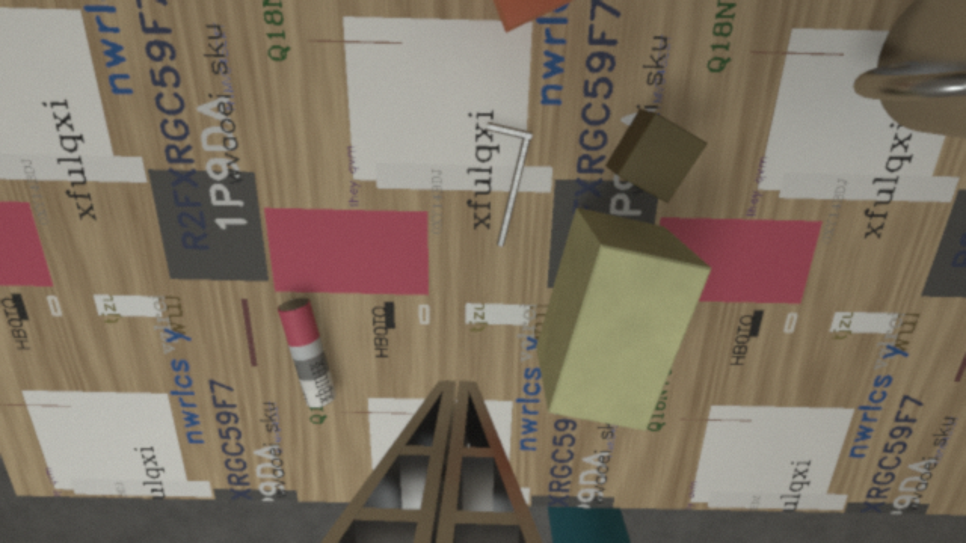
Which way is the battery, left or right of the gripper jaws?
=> Left.
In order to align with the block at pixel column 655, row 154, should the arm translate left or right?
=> Right.
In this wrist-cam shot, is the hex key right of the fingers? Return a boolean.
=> True
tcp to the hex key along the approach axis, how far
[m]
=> 0.158 m.
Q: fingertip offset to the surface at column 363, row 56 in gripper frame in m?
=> Left 0.058 m, then up 0.094 m, then forward 0.159 m.
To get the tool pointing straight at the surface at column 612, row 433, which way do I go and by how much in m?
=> Right 0.087 m, then down 0.135 m.
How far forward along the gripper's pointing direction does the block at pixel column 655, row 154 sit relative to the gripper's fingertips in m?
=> 0.136 m.
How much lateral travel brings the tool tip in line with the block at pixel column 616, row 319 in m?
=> Right 0.065 m.
